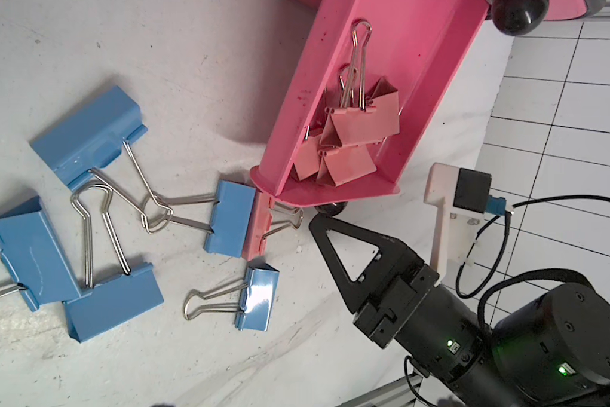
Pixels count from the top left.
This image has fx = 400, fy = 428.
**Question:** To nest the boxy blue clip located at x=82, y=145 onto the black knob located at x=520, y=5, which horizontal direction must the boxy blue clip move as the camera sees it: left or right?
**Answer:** Right

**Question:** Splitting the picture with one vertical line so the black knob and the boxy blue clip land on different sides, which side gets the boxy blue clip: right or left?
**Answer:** Left

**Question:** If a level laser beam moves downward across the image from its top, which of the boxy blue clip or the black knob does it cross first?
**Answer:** The black knob

